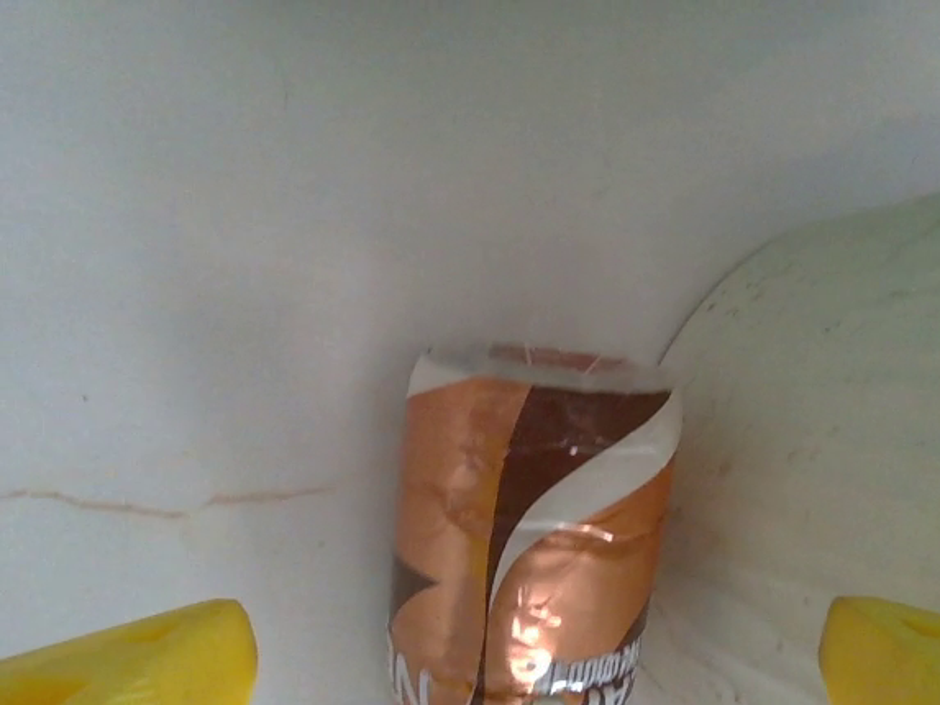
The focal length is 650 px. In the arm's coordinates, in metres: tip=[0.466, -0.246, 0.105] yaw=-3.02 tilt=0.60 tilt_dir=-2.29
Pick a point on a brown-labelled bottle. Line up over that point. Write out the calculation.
Brown-labelled bottle: pixel (532, 543)
Going straight down, the gripper lands at: (457, 566)
Error right in the picture ≈ 0.012 m
Error up in the picture ≈ 0.006 m
Picture right, in the arm's axes = (cos(yaw), sin(yaw)) = (cos(-3.02), sin(-3.02)) = (-0.993, -0.121)
Picture up, in the arm's axes = (-sin(yaw), cos(yaw)) = (0.121, -0.993)
Move = error right × picture right + error up × picture up = 0.012 × (-0.993, -0.121) + 0.006 × (0.121, -0.993) = (-0.011, -0.007) m
Target = tip + move = (0.466, -0.246) + (-0.011, -0.007) = (0.455, -0.253) m
Length of the move = √((-0.011)² + (-0.007)²) = 0.013 m
Lined up to begin with (within 0.02 m)? 0.013 < 0.02, so yes
